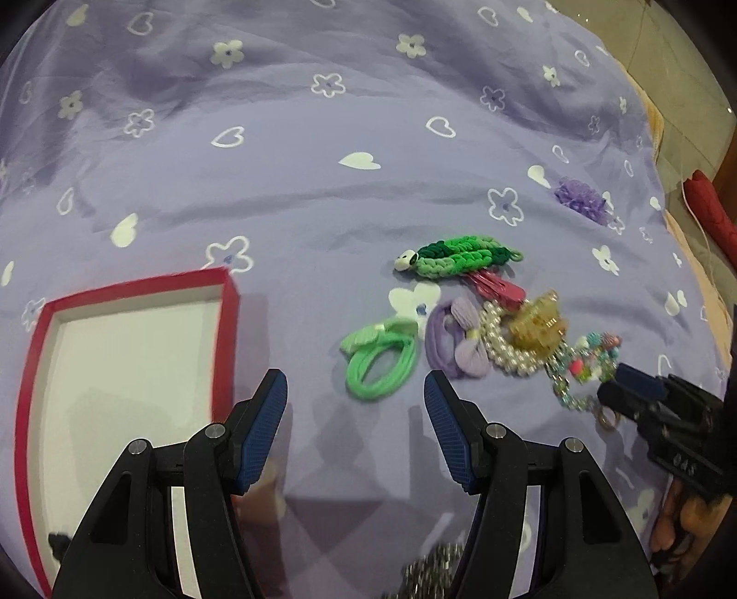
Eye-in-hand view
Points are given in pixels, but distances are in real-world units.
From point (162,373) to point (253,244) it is 11.3 cm.
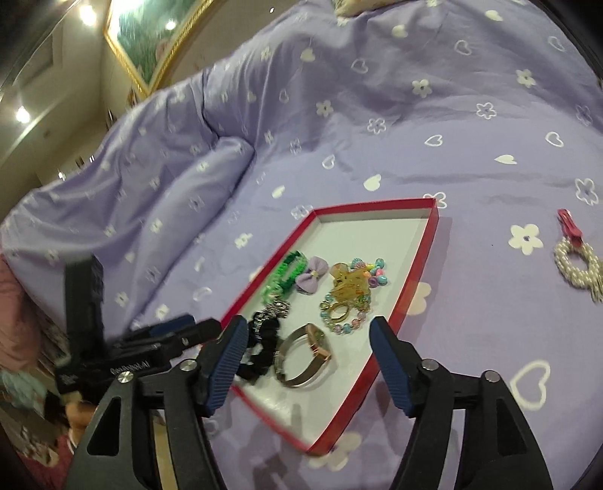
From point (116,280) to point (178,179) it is 38.9 cm.
